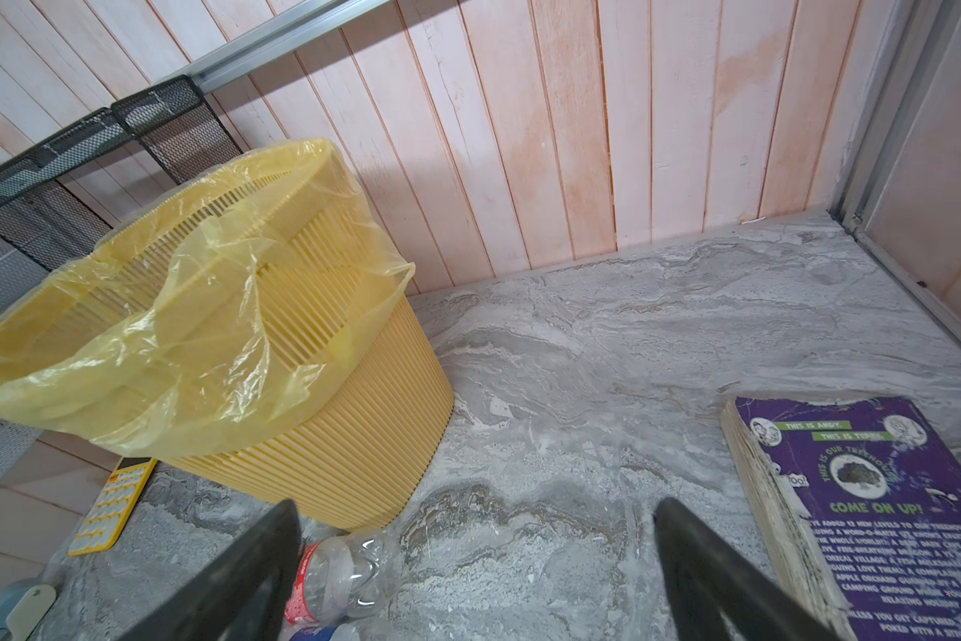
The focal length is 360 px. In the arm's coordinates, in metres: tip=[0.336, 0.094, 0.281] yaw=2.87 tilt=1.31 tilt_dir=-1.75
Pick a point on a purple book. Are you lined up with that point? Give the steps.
Purple book: pixel (876, 499)
Spot straight below the gripper: below the image
Offset right in the image ≈ 0.209 m
Offset up in the image ≈ 0.062 m
Image right, in the arm's axes = (cos(yaw), sin(yaw)) = (cos(2.87), sin(2.87)) = (-0.963, 0.268)
Image up, in the arm's axes = (-sin(yaw), cos(yaw)) = (-0.268, -0.963)
Move = offset right × image right + offset up × image up = 0.209 × (-0.963, 0.268) + 0.062 × (-0.268, -0.963) = (-0.218, -0.004) m
New position = tip + move = (0.336, 0.094) + (-0.218, -0.004) = (0.118, 0.090) m
Length of the move = √((-0.218)² + (-0.004)²) = 0.218 m
Lined up (within 0.02 m)? 0.218 ≥ 0.02, so no
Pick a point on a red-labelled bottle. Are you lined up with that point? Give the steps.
Red-labelled bottle: pixel (344, 577)
Spot straight below the gripper: below the image
Offset right in the image ≈ -0.190 m
Offset up in the image ≈ 0.048 m
Image right, in the arm's axes = (cos(yaw), sin(yaw)) = (cos(2.87), sin(2.87)) = (-0.963, 0.268)
Image up, in the arm's axes = (-sin(yaw), cos(yaw)) = (-0.268, -0.963)
Move = offset right × image right + offset up × image up = -0.190 × (-0.963, 0.268) + 0.048 × (-0.268, -0.963) = (0.170, -0.097) m
New position = tip + move = (0.336, 0.094) + (0.170, -0.097) = (0.506, -0.003) m
Length of the move = √(0.170² + (-0.097)²) = 0.196 m
Lined up (within 0.02 m)? 0.196 ≥ 0.02, so no
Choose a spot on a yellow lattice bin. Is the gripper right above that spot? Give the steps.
Yellow lattice bin: pixel (331, 431)
Spot straight below the gripper: below the image
Offset right in the image ≈ -0.159 m
Offset up in the image ≈ 0.118 m
Image right, in the arm's axes = (cos(yaw), sin(yaw)) = (cos(2.87), sin(2.87)) = (-0.963, 0.268)
Image up, in the arm's axes = (-sin(yaw), cos(yaw)) = (-0.268, -0.963)
Move = offset right × image right + offset up × image up = -0.159 × (-0.963, 0.268) + 0.118 × (-0.268, -0.963) = (0.121, -0.156) m
New position = tip + move = (0.336, 0.094) + (0.121, -0.156) = (0.457, -0.062) m
Length of the move = √(0.121² + (-0.156)²) = 0.197 m
Lined up (within 0.02 m)? 0.197 ≥ 0.02, so no
